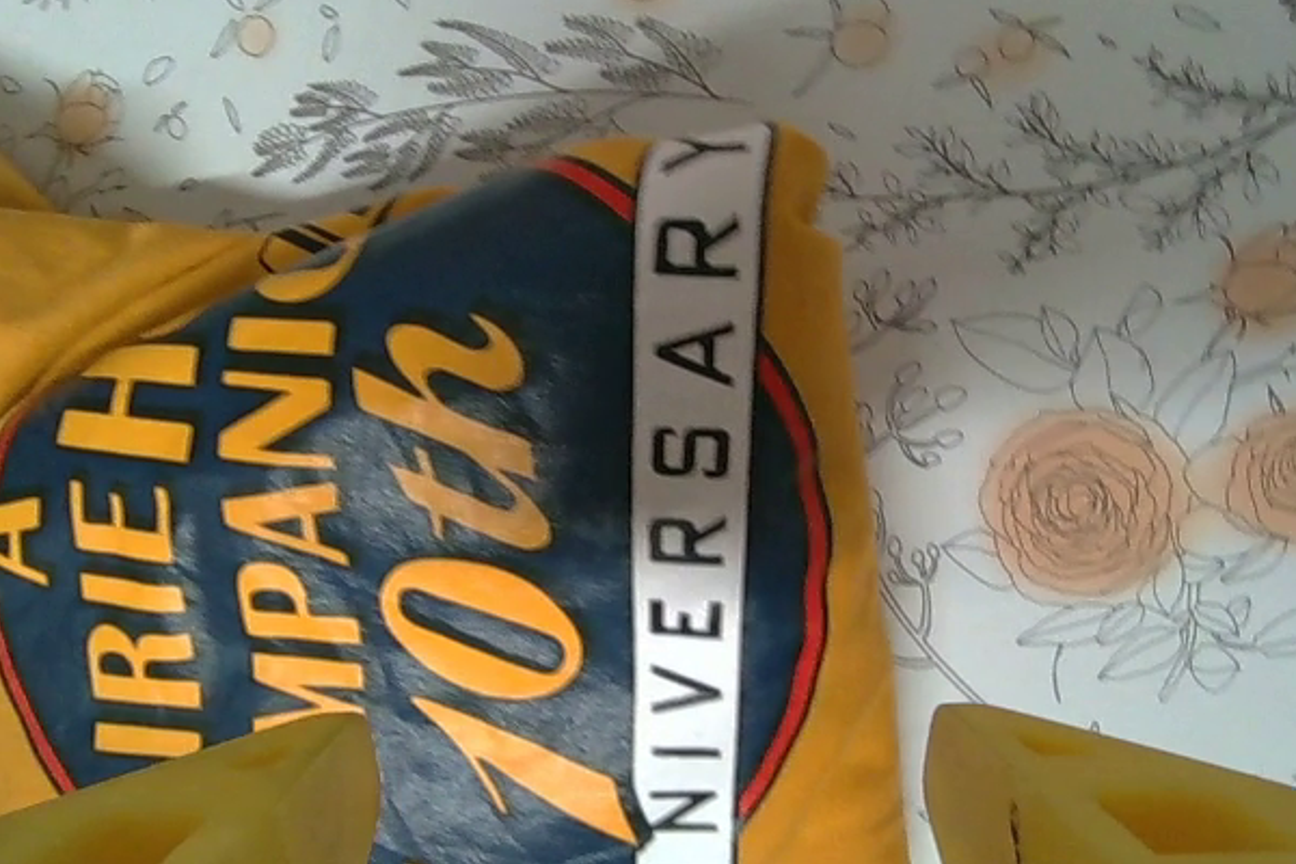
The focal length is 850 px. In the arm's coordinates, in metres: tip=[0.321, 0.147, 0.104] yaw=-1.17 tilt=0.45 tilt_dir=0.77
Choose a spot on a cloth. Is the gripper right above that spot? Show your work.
Cloth: pixel (376, 450)
Spot straight below the gripper: (695, 639)
Offset right in the picture ≈ -0.051 m
Offset up in the picture ≈ 0.031 m
Picture right, in the arm's axes = (cos(yaw), sin(yaw)) = (cos(-1.17), sin(-1.17)) = (0.390, -0.921)
Picture up, in the arm's axes = (-sin(yaw), cos(yaw)) = (0.921, 0.390)
Move = offset right × picture right + offset up × picture up = -0.051 × (0.390, -0.921) + 0.031 × (0.921, 0.390) = (0.009, 0.059) m
Goal = tip + move = (0.321, 0.147) + (0.009, 0.059) = (0.330, 0.206) m
Distance to move = √(0.009² + 0.059²) = 0.060 m
Lined up (within 0.02 m)? 0.060 ≥ 0.02, so no
